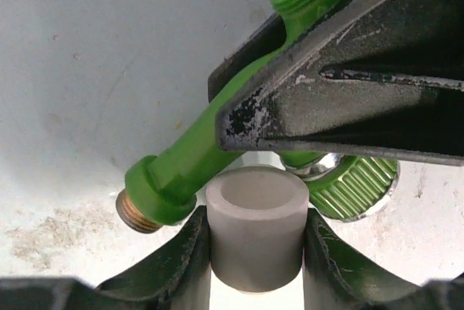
<question>Can you estimate how wide the stubby white elbow fitting actually is?</question>
<answer>Approximately 29mm.</answer>
<question>How far does the camera sit from the stubby white elbow fitting?</question>
<answer>Its depth is about 124mm.</answer>
<question>wondering how long the stubby white elbow fitting is</question>
<answer>About 43mm.</answer>
